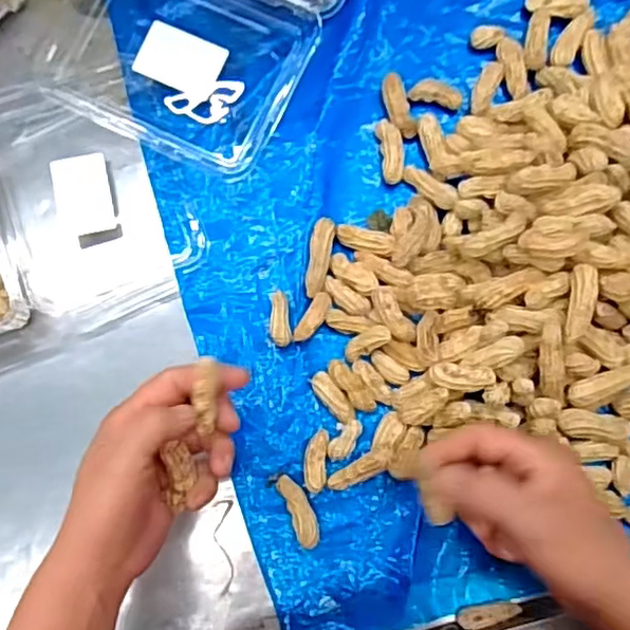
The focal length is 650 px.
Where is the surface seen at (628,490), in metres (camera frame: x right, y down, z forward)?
(0.193, 0.114, 0.432)

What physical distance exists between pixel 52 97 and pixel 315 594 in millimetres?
394

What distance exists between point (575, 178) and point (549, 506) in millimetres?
222

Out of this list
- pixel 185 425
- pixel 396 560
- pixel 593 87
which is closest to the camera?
pixel 185 425

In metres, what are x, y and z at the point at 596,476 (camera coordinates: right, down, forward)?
(0.175, 0.106, 0.435)

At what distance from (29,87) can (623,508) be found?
0.49 metres

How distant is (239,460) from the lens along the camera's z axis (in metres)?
0.44

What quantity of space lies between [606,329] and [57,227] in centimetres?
38.2

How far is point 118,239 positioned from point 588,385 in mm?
336

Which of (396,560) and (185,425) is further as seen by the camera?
(396,560)

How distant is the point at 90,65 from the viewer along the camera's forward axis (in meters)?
0.49

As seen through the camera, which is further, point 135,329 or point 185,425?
point 135,329

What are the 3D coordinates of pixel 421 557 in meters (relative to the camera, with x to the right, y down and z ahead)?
(0.067, 0.161, 0.424)

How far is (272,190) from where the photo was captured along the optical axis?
0.48 m

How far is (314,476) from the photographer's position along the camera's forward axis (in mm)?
425

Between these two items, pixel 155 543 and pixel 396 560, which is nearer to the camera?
pixel 155 543

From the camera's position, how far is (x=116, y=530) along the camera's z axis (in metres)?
0.31

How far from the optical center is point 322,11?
0.50 metres

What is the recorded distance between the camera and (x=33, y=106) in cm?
48.2

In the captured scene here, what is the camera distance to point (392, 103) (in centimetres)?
48.5

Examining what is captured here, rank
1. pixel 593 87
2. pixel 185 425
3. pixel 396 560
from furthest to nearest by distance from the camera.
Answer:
pixel 593 87 > pixel 396 560 > pixel 185 425

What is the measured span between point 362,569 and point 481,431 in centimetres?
13.6

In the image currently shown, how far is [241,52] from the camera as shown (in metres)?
0.50
